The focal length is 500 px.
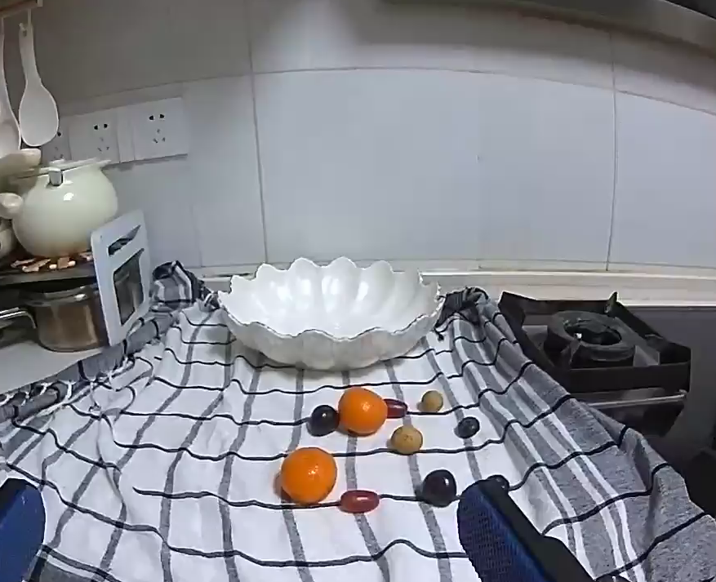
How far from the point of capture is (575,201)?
781 mm

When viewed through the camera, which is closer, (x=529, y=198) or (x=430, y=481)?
(x=430, y=481)

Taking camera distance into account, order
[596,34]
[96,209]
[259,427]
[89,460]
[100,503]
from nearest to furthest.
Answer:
[100,503], [89,460], [259,427], [96,209], [596,34]

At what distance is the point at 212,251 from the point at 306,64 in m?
0.327

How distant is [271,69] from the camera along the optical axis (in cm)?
68.3

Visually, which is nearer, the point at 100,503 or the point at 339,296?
the point at 100,503

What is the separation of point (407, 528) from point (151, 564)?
0.612 feet

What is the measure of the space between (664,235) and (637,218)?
0.261 ft

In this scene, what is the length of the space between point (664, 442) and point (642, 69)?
0.629 meters

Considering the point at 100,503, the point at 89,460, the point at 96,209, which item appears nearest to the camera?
the point at 100,503

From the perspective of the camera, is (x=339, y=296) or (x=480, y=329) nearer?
(x=480, y=329)

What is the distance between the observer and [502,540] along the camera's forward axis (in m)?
0.093

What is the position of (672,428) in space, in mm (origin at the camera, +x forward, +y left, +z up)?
(447, -345, -131)

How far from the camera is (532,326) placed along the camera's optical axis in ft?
2.067

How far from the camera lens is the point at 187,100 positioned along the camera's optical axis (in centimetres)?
68.6

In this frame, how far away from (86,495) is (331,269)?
493 millimetres

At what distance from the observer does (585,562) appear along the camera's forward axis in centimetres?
29.4

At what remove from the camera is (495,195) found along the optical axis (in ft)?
2.528

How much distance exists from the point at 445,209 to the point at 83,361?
0.565 metres

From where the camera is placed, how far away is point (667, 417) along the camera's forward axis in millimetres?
464

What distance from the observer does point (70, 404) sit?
1.559 ft

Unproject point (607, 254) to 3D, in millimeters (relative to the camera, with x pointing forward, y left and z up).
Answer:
(815, -447, 72)

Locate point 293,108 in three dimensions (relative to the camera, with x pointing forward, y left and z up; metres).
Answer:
(0.706, 0.086, 0.271)
